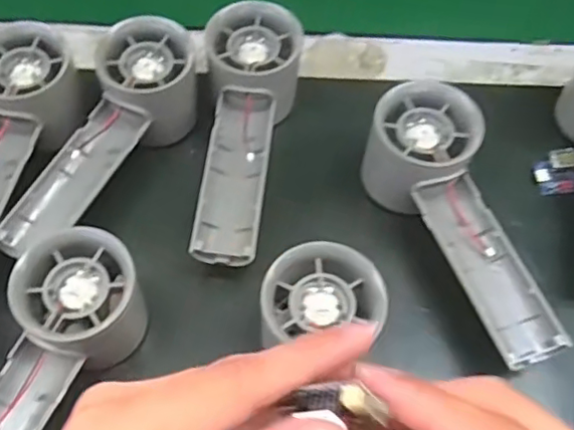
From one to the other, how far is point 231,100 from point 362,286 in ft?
0.469

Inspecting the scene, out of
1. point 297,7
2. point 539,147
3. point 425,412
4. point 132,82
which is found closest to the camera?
point 425,412

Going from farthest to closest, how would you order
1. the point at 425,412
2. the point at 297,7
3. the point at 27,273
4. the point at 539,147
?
the point at 297,7 > the point at 539,147 > the point at 27,273 > the point at 425,412

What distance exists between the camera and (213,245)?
32.2cm

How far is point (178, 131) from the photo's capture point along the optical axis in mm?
373

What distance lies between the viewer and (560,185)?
1.246 ft

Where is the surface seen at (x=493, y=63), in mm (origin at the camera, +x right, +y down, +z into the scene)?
(141, -104, 428)

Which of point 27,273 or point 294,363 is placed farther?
point 27,273

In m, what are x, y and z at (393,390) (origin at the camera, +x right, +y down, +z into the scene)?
(0.030, 0.050, 0.171)

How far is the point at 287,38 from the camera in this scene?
0.367m

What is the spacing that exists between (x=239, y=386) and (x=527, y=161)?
292 millimetres

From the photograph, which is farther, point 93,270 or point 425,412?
point 93,270

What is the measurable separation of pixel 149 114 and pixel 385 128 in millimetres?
135

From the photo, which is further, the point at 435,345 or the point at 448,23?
the point at 448,23

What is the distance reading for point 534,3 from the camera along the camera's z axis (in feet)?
1.997

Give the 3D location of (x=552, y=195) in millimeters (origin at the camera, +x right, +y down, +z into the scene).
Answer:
(162, -12, 380)

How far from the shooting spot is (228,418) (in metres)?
0.162

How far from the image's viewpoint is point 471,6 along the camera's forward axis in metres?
0.628

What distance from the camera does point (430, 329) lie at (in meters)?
0.351

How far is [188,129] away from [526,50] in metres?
0.245

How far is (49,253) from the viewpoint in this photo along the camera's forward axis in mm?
286

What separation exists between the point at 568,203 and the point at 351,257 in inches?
6.77

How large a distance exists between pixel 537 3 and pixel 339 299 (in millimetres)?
454
